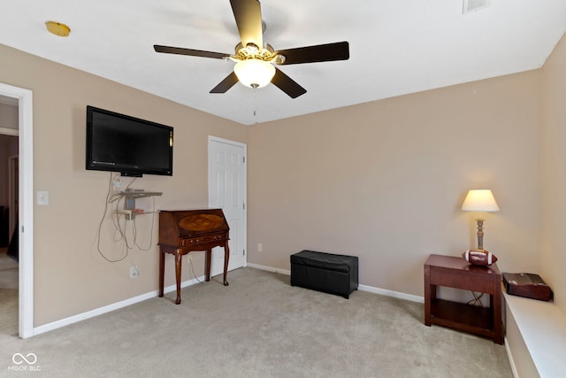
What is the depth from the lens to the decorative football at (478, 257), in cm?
247.7
